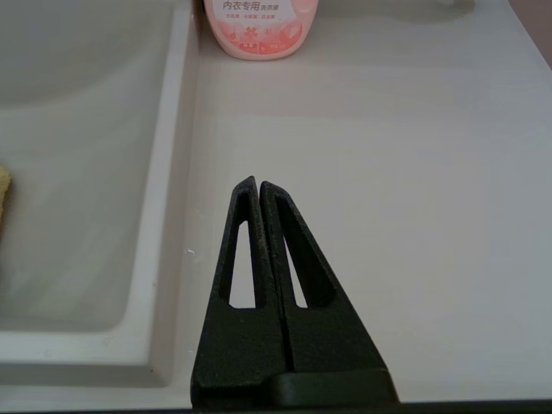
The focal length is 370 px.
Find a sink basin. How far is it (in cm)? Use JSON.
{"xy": [45, 82], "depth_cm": 40.7}
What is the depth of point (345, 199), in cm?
30.2
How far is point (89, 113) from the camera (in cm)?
40.1
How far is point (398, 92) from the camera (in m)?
0.362
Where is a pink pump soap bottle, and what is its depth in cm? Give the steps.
Location: (259, 27)
Endpoints: (213, 30), (309, 30)
Size in pixels = 309 - 213 = 96 px
Real size ≈ 9.4 cm
Depth = focal length * real size / size in pixels = 370 * 9.4 / 96 = 36.2 cm
